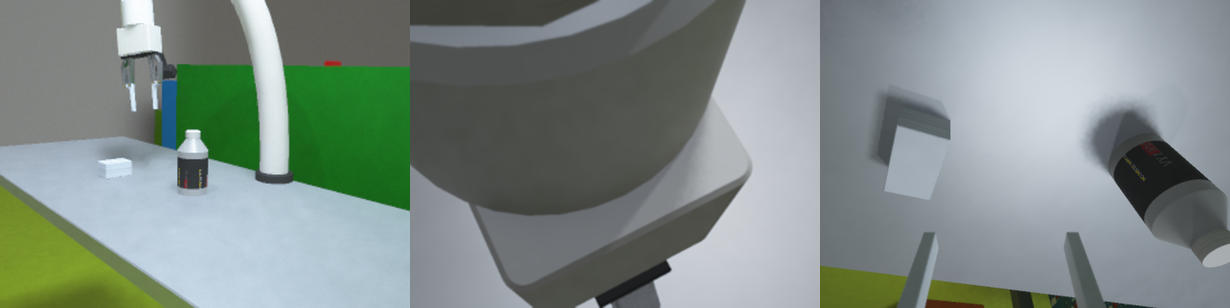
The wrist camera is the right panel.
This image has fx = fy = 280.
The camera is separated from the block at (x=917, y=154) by 0.22 metres.
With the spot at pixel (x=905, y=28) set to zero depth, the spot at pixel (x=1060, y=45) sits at 0.03 metres.
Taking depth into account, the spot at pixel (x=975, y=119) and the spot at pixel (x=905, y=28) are 0.09 metres apart.
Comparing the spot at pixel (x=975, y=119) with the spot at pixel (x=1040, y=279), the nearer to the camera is the spot at pixel (x=975, y=119).
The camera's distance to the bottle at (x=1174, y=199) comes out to 0.24 metres.
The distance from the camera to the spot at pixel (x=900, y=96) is 0.23 metres.
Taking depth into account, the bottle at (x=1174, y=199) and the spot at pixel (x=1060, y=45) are 0.15 metres apart.
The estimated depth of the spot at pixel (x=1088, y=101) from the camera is 0.27 metres.
